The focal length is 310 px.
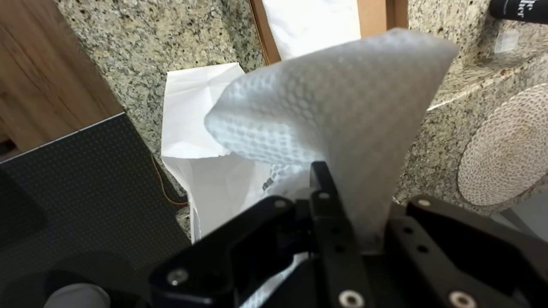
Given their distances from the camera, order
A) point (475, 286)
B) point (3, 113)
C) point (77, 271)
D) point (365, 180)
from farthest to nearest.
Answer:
point (77, 271)
point (3, 113)
point (365, 180)
point (475, 286)

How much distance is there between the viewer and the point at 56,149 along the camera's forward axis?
1.433 meters

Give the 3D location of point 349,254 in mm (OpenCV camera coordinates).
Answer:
(20, 28, 86)

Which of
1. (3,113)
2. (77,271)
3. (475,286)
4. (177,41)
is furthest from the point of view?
(77,271)

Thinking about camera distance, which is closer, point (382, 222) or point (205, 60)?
point (382, 222)

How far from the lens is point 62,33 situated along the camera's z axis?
1283 mm

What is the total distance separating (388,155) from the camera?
5.04 inches

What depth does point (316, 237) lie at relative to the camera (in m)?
0.096

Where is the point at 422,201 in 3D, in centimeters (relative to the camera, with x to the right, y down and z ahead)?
(5.8, 1.9, 12.4)

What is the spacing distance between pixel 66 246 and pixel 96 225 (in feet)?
0.643

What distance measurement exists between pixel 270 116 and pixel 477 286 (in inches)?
4.56

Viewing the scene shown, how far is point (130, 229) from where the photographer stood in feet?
5.625

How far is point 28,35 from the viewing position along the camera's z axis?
125.4cm

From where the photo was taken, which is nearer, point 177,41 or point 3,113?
point 177,41

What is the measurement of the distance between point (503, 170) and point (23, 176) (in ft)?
6.175

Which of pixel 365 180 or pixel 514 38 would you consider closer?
pixel 365 180

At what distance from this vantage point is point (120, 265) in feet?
5.912

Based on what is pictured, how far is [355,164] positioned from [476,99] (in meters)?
0.747

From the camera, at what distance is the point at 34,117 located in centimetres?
138.4

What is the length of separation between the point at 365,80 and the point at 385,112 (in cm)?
1.7

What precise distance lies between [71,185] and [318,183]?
171.9 centimetres

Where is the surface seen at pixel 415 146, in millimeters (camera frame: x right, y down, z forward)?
(331, -20, 743)

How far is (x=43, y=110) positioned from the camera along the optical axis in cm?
138.0
